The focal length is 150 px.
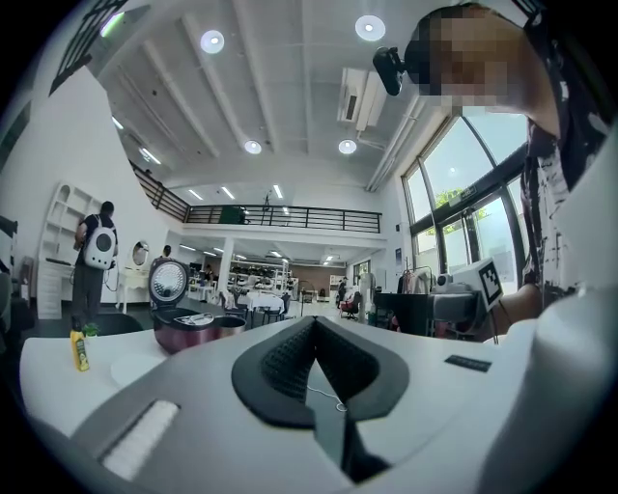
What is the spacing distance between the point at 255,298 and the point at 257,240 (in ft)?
9.072

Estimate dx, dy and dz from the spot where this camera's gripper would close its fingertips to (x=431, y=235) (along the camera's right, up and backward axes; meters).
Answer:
(2.969, 0.286, -2.904)

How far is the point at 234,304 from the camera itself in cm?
306.6

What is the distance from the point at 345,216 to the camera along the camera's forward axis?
5195mm

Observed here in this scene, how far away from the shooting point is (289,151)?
18.405 ft

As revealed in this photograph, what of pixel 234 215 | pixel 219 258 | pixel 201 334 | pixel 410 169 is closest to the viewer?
pixel 201 334

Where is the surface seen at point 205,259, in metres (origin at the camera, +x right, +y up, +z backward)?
(-6.419, -0.841, -7.728)

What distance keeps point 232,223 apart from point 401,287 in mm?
5938

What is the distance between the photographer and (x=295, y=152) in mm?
5630

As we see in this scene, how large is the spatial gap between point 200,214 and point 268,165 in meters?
3.621

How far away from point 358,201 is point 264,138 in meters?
4.591

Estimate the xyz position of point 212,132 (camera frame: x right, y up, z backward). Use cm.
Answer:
(-399.7, 461.4, -439.9)

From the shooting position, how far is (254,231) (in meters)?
4.752

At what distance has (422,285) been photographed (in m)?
2.502

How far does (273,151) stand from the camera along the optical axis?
5.523 metres

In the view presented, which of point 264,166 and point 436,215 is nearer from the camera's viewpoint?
point 436,215

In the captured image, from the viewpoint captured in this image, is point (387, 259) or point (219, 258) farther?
point (219, 258)

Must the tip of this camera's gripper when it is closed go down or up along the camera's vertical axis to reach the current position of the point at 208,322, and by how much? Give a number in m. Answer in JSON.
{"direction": "down", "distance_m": 0.317}

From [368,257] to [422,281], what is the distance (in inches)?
160.90

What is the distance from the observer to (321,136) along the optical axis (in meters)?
4.601

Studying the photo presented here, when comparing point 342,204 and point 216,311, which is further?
point 342,204

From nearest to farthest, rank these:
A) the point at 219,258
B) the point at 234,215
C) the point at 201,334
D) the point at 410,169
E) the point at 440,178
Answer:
the point at 201,334, the point at 440,178, the point at 410,169, the point at 234,215, the point at 219,258

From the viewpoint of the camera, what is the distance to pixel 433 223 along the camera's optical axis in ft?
9.379

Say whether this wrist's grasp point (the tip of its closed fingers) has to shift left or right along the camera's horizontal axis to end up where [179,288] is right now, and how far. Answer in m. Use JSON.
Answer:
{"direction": "left", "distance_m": 0.828}

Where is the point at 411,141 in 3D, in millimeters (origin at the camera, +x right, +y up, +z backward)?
(2674, 2764, -2917)

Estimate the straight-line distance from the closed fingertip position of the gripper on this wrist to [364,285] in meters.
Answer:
5.733

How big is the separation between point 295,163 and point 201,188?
5660 millimetres
